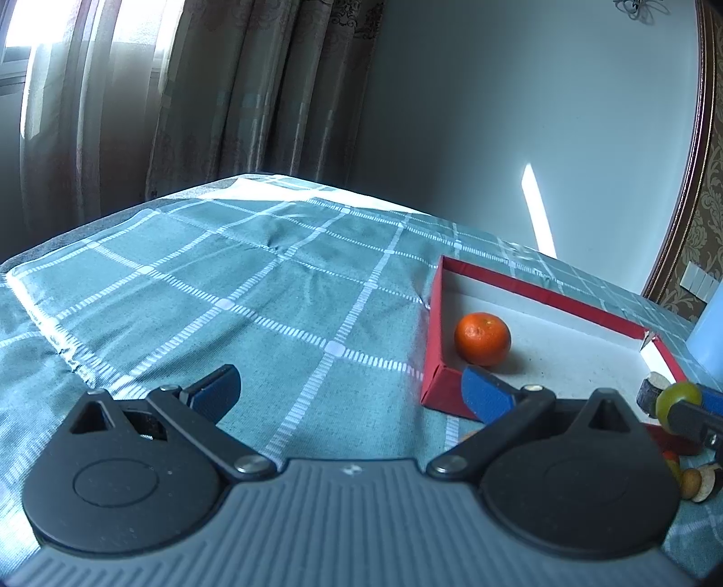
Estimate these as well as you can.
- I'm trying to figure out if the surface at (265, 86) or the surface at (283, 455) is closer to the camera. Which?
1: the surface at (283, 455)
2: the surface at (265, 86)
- 1
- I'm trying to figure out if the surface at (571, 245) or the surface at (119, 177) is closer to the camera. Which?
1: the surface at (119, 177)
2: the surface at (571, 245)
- 1
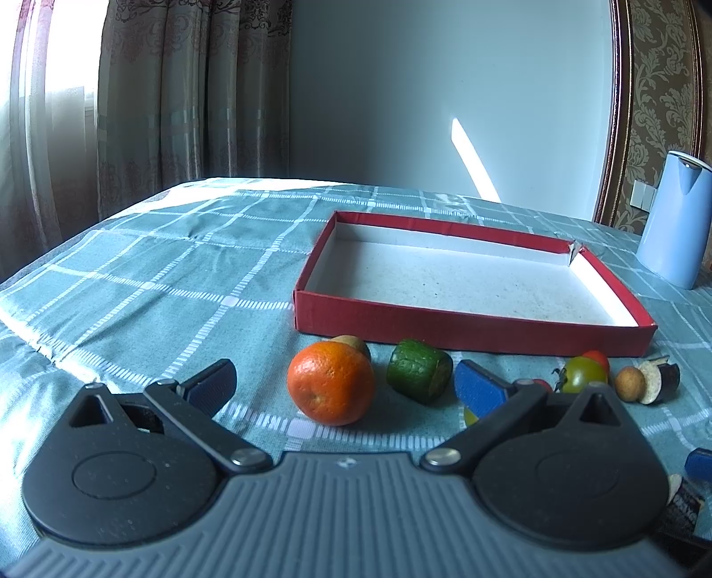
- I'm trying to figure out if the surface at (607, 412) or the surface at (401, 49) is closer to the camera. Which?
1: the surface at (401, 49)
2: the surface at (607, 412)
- 2
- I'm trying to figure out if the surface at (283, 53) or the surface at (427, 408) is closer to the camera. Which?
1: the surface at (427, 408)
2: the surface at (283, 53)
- 1
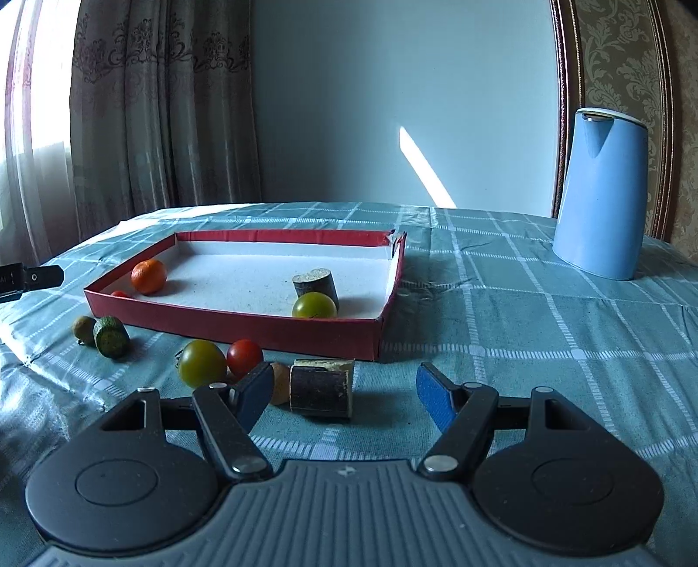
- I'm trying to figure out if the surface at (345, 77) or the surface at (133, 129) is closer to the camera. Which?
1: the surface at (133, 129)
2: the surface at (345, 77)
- 1
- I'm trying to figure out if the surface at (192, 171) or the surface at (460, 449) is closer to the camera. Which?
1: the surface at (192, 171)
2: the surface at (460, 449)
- 2
